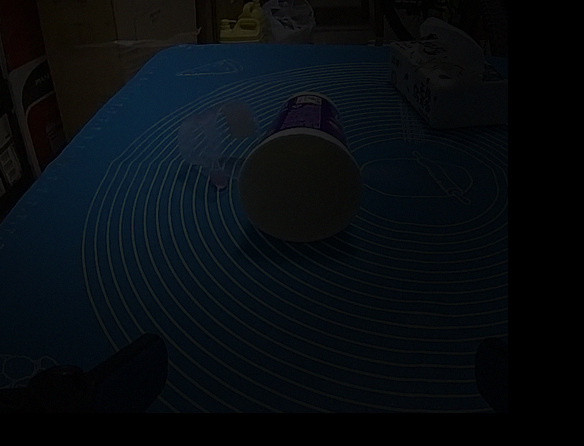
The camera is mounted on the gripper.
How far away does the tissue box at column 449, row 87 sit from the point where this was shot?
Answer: About 442 millimetres.
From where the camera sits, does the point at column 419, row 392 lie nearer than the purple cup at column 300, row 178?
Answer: Yes.
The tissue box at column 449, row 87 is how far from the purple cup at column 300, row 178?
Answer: About 215 millimetres.
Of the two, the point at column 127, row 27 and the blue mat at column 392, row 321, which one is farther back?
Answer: The point at column 127, row 27.
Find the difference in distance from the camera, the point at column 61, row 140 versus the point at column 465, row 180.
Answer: About 934 millimetres.
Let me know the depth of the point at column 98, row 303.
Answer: About 314 millimetres.
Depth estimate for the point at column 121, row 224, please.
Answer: About 382 millimetres.
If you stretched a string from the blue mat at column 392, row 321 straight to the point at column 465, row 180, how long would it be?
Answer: About 173 millimetres.
